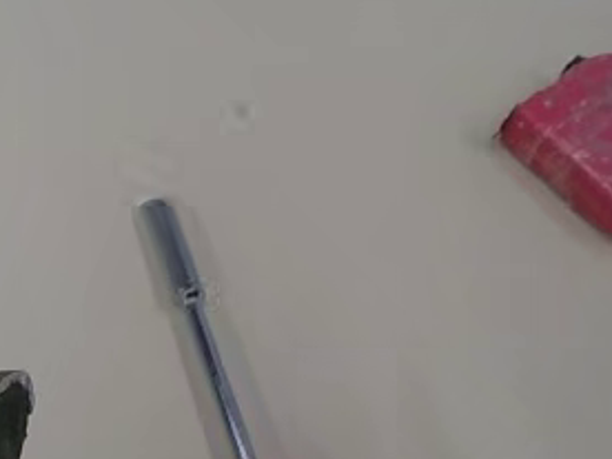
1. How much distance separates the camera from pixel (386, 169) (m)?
Close to 0.290 metres.
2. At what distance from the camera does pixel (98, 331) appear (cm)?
Around 24.7 centimetres.
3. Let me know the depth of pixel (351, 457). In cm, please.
Pixel (351, 457) sits about 24.1 centimetres away.
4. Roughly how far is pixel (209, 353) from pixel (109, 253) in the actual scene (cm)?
That's roughly 4.5 centimetres.
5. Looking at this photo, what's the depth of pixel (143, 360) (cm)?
24.5 centimetres from the camera.
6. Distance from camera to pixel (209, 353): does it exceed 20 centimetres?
yep
